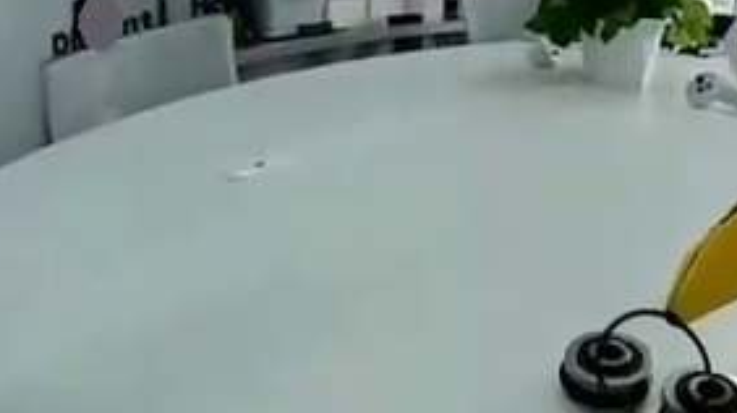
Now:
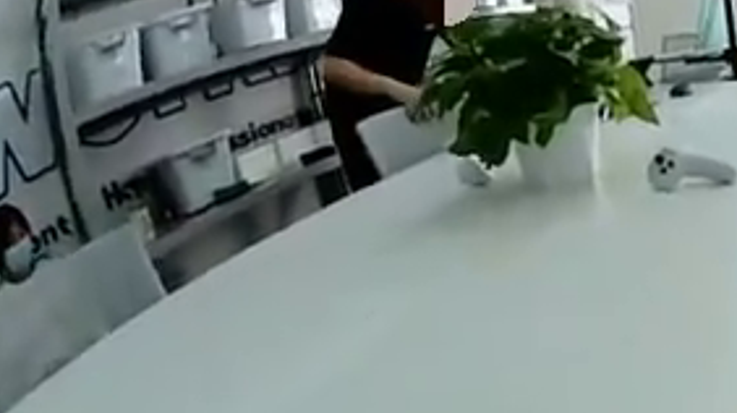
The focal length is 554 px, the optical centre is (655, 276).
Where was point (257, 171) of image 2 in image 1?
[344, 18]
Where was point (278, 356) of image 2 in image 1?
[327, 131]
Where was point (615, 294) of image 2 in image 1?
[617, 152]
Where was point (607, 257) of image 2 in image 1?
[624, 132]
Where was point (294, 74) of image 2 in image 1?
out of view
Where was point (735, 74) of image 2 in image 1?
out of view
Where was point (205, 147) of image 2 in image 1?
out of view
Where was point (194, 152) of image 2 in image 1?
out of view
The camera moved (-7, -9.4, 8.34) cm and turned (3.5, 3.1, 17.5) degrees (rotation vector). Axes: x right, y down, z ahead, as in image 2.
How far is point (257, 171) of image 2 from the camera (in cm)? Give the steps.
Match in image 1: (344, 18)
Lens distortion: too large to triangulate
Depth ≈ 192.2 cm
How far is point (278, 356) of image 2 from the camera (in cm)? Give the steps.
Match in image 1: (327, 131)
Lens distortion: too large to triangulate
Depth ≈ 47.8 cm
